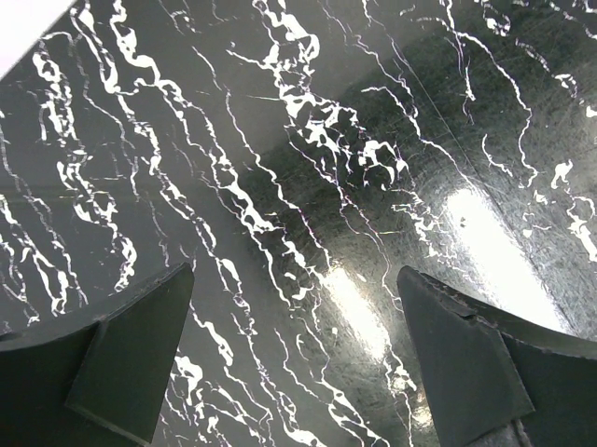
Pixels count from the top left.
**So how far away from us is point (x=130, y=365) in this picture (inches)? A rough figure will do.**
4

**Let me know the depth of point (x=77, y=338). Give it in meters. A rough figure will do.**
0.07

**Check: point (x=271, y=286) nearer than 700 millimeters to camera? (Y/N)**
Y.

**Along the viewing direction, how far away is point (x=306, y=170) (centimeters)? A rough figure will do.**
34

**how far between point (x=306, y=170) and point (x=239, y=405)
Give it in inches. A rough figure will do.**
10

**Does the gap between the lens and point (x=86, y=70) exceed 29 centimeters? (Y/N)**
Y.

